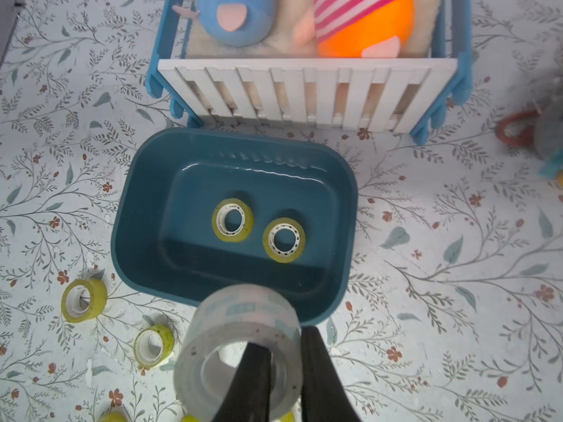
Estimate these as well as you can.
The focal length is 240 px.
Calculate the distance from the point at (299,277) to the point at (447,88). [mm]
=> Approx. 225 mm
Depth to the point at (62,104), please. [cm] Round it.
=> Approx. 38 cm
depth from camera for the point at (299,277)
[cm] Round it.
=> Approx. 28 cm
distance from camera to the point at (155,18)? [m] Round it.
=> Approx. 0.38 m
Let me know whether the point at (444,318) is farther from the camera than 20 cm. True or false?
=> True
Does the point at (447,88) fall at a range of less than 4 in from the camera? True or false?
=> False
